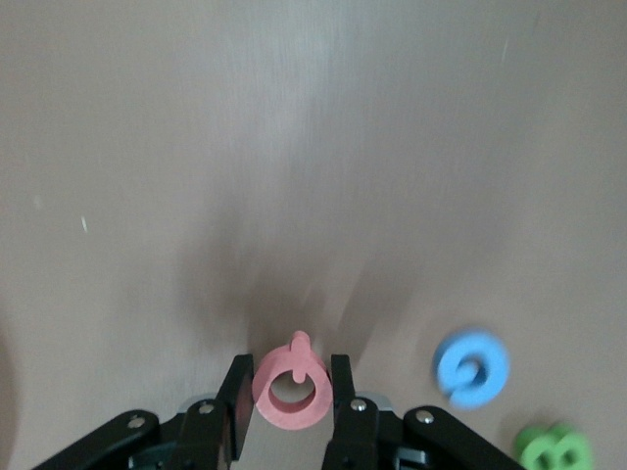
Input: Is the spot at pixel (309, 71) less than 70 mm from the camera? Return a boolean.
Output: False
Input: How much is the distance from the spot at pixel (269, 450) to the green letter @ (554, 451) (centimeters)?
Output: 13.2 cm.
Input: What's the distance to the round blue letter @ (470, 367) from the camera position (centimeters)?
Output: 17.2 cm.
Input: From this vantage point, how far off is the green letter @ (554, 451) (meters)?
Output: 0.175 m.
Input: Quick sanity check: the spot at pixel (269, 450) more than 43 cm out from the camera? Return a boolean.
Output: False
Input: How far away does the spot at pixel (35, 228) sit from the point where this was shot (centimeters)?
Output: 15.9 cm.
